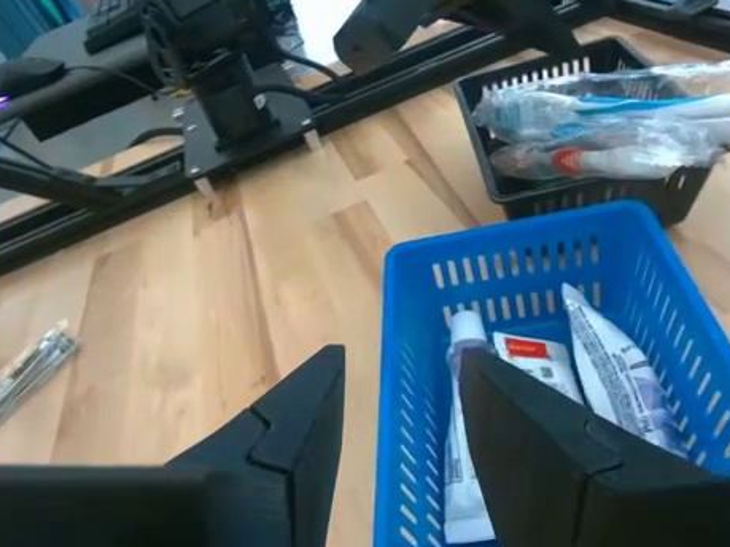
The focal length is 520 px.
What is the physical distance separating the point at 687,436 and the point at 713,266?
4.29 inches

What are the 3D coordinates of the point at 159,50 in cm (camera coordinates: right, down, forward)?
(-16.6, -18.0, 41.6)

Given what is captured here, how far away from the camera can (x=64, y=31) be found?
0.908m

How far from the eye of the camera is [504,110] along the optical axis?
12.62 inches

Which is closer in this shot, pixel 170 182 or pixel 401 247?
pixel 401 247

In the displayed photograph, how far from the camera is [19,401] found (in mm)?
331

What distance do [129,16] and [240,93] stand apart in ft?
1.418

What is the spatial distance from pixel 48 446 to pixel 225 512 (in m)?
0.322

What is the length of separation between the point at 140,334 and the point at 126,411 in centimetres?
6.4

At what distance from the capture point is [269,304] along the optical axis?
1.084 ft

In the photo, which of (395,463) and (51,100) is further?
(51,100)

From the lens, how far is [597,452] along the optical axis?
0.064m

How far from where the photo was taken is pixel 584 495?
6.0cm

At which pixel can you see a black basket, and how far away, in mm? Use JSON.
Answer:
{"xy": [576, 177], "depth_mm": 268}

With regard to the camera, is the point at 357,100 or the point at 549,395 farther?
the point at 357,100

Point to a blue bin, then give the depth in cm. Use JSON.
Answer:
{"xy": [527, 240], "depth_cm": 23.1}

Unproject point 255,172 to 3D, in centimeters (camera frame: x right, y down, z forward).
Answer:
(-10.0, -9.2, 47.0)

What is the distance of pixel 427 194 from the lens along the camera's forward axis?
368 mm

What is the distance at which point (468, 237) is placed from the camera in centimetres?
23.4
